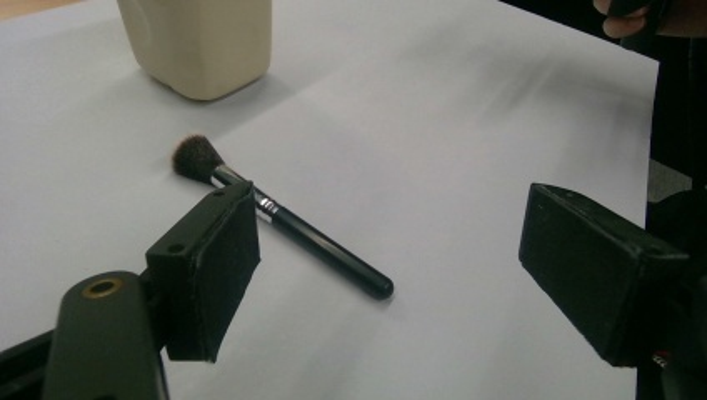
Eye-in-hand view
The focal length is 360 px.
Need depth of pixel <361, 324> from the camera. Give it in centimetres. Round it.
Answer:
~18 cm.
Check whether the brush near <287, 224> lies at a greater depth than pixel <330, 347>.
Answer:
Yes.
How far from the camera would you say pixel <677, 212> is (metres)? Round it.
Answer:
~0.29 m.
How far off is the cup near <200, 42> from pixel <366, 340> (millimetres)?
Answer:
~201 mm.
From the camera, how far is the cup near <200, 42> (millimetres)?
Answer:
~225 mm.
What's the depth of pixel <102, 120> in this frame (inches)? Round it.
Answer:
~9 in.
